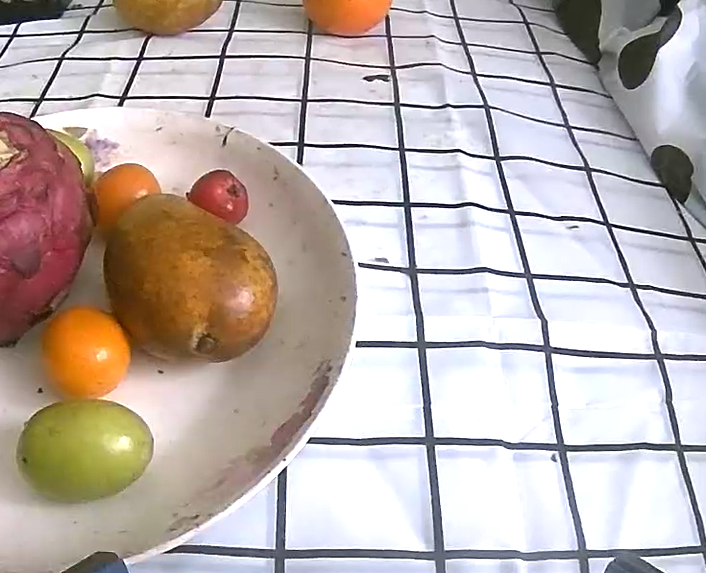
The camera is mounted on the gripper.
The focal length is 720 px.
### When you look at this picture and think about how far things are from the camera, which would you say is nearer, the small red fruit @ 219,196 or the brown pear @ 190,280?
the brown pear

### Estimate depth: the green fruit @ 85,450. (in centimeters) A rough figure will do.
around 18 cm

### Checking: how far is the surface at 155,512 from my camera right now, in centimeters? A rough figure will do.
around 19 cm

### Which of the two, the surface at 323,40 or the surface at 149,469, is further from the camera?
the surface at 323,40

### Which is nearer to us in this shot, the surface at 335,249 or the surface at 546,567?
the surface at 546,567

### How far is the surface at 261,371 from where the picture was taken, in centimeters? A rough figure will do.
around 23 cm

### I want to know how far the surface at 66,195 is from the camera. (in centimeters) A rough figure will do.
around 22 cm

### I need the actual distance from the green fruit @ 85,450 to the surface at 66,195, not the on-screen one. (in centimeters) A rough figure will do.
around 8 cm

